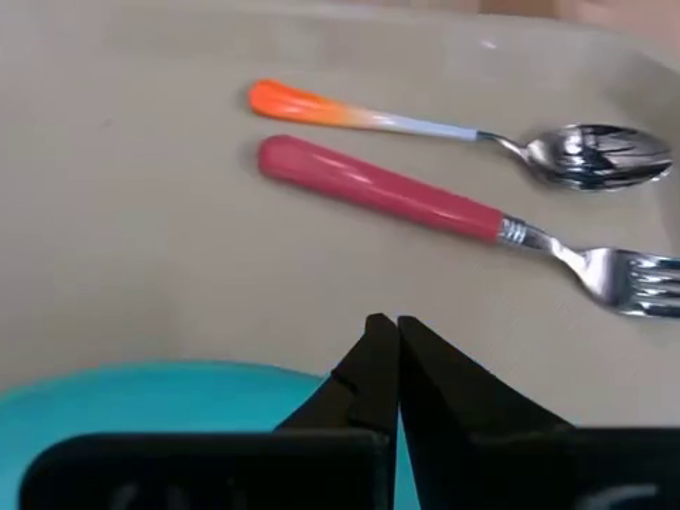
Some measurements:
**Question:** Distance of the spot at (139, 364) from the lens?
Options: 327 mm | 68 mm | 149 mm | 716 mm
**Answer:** 149 mm

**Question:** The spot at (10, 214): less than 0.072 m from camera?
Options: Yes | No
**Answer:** No

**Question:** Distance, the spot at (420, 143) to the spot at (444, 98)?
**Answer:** 28 mm.

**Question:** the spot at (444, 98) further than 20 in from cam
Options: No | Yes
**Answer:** No

